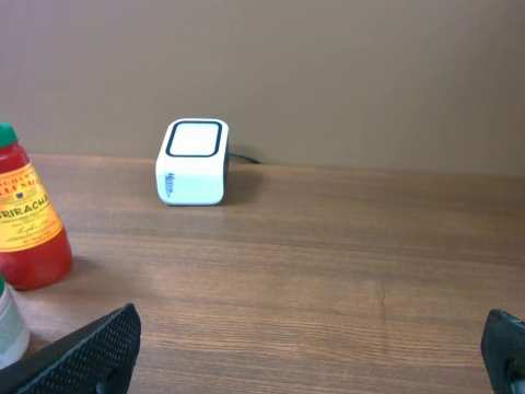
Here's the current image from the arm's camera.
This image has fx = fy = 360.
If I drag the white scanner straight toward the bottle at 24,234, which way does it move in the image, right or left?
Left.

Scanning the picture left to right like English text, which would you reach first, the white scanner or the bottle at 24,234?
The bottle.

